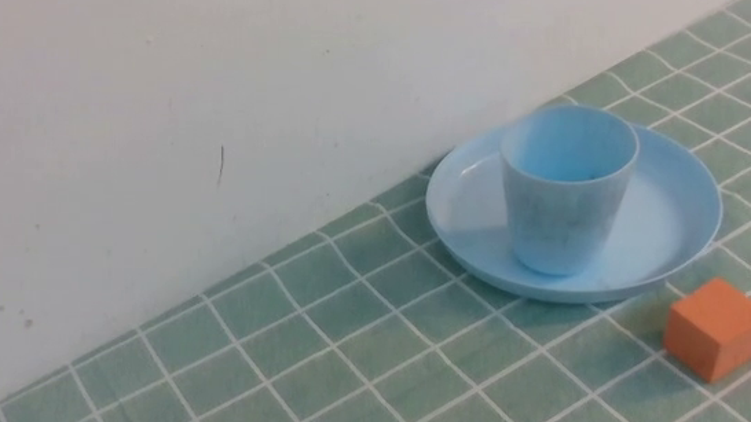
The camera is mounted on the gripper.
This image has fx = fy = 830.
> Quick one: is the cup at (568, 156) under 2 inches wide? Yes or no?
no
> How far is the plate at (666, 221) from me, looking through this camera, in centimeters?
57.3
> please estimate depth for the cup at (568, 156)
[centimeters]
54.3
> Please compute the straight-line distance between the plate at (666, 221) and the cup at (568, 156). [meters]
0.090
